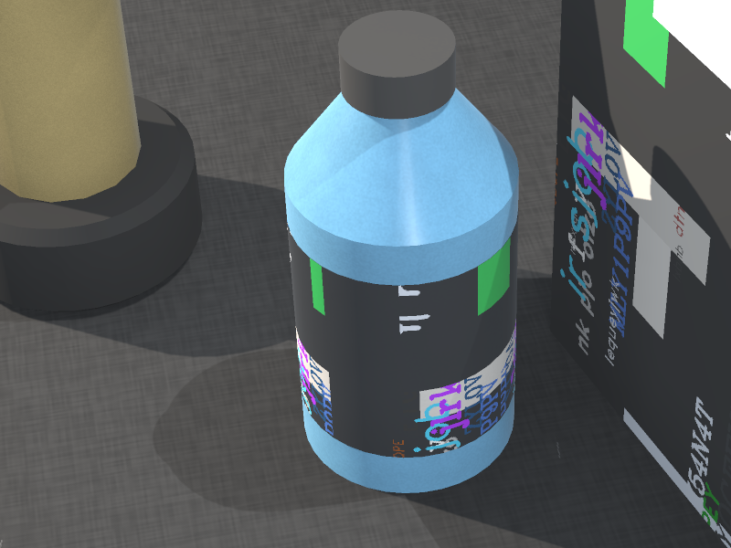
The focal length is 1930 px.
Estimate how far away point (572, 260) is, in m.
0.572
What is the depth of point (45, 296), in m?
0.612
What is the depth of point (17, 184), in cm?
60.8
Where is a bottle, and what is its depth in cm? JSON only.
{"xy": [404, 265], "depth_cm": 49.9}
